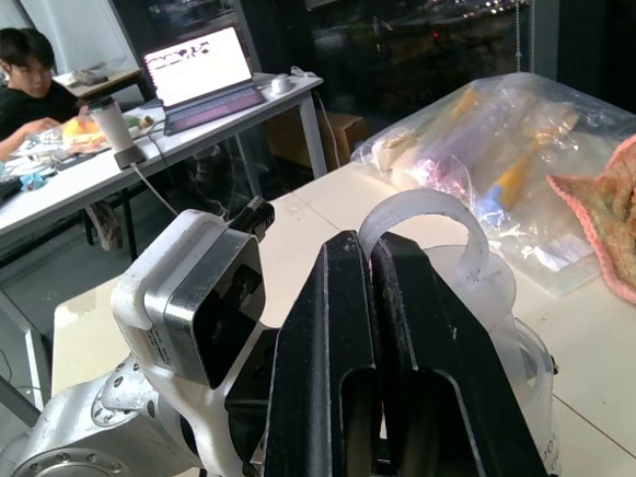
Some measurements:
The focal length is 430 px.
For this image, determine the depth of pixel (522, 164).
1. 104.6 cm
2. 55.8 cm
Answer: 2
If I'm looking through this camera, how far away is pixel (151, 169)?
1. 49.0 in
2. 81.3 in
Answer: 1
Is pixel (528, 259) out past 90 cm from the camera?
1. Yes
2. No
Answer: 2
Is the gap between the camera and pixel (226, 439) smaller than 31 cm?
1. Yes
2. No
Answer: 1
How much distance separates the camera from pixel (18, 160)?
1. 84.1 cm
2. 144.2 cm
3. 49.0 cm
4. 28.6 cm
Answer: 2
